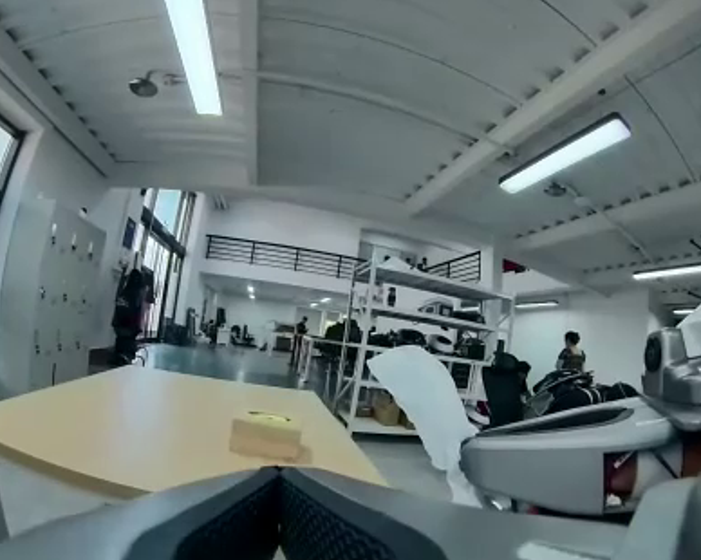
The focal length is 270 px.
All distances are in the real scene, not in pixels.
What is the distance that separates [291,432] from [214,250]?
5.10 m

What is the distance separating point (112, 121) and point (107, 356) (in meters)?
2.86

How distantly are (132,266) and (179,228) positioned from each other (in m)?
2.17

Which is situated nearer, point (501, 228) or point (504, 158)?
point (504, 158)

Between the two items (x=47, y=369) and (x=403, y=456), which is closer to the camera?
(x=47, y=369)

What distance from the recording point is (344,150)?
270.9 centimetres

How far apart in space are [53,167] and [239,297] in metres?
4.09

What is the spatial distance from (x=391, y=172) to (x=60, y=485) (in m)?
3.34

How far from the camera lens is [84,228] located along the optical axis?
174.4 centimetres

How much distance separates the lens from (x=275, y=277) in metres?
5.11

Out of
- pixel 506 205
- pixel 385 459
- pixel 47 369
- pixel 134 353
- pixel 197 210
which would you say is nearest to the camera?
pixel 47 369

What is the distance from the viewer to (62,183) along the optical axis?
1735 millimetres

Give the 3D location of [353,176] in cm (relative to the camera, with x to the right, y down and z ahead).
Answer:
(5.7, -118.4, 316.7)

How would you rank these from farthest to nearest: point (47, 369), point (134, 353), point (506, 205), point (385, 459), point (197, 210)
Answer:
point (197, 210)
point (506, 205)
point (134, 353)
point (385, 459)
point (47, 369)

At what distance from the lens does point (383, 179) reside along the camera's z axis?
3198 mm

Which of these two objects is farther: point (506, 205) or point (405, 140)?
point (506, 205)

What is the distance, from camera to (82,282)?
1.77 m

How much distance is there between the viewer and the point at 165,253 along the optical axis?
4343 millimetres

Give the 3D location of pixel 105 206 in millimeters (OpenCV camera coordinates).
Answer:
(-2924, -1087, 2559)

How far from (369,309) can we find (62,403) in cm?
249.5

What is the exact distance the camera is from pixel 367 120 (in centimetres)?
228.1

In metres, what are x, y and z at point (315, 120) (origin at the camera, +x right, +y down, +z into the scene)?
(-0.246, -1.395, 2.288)

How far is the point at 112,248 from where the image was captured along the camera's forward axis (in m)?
2.83
